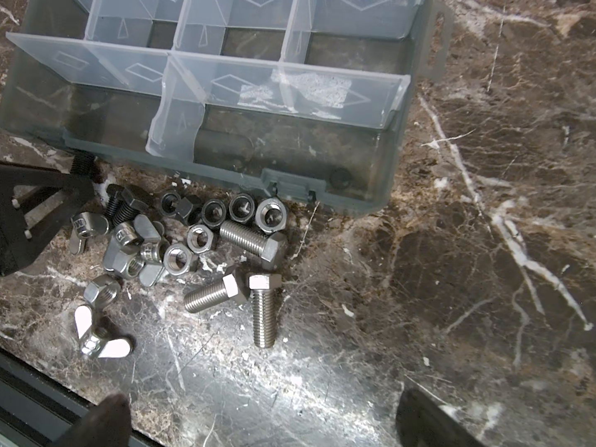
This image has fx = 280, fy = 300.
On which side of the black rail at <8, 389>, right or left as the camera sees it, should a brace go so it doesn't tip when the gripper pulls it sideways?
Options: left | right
right
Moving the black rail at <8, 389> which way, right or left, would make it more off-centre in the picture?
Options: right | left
left
